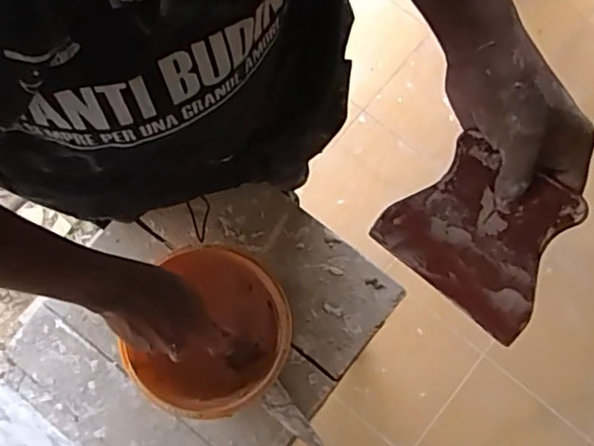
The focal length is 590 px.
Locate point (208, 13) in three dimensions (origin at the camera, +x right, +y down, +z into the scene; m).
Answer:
(-0.045, -0.107, 0.302)

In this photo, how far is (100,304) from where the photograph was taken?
494mm

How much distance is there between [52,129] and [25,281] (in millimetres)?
169

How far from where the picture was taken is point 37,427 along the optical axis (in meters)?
1.23

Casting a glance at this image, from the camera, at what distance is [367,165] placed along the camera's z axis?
1.95 meters

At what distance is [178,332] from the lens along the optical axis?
0.53 m

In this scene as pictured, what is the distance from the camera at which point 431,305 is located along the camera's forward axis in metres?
1.84

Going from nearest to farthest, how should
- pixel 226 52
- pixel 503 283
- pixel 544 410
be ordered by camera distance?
pixel 226 52 < pixel 503 283 < pixel 544 410

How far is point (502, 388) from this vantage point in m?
1.76

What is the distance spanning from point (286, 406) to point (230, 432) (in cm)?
7.6

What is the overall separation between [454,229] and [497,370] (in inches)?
59.59

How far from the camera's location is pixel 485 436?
174.2 cm

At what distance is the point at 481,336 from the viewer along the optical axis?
177.8cm

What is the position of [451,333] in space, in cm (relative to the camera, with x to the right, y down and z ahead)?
(47.4, 33.9, 180.6)

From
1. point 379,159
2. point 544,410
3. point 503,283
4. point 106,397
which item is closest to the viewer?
point 503,283

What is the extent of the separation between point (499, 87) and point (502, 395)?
161.4 centimetres

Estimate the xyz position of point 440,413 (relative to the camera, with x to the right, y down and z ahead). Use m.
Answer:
(0.430, 0.570, 1.763)

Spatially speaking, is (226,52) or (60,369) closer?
(226,52)

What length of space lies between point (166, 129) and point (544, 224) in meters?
0.25

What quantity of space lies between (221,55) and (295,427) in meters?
0.50

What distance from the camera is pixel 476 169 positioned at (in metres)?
0.40

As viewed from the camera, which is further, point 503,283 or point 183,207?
point 183,207

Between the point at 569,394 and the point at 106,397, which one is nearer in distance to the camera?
the point at 106,397
